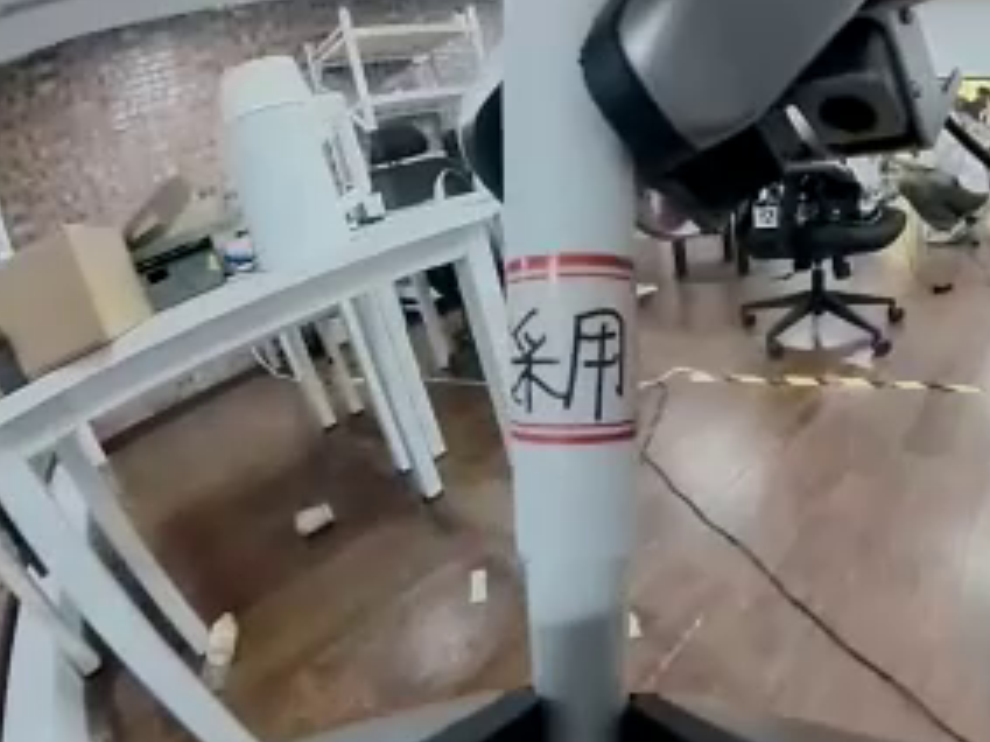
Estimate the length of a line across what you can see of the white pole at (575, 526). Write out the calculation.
Actual span ≈ 2.1 cm
Endpoints: (519, 526), (631, 526)
Span in the image = 631 - 519 = 112 px
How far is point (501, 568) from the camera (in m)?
1.240
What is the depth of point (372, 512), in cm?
156.9
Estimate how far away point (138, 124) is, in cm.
243.6
